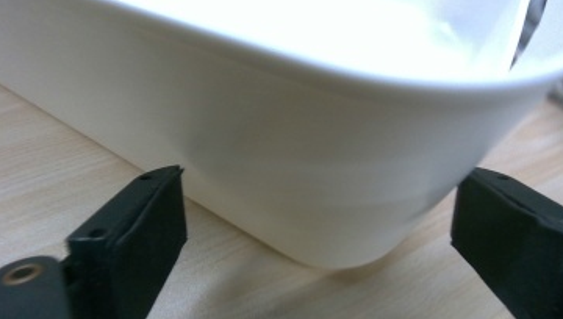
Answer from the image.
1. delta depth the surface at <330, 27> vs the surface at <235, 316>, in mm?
approx. 93 mm
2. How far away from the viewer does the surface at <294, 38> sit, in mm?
approx. 199 mm
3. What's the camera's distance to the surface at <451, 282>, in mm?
approx. 122 mm
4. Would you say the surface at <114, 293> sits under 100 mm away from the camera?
yes
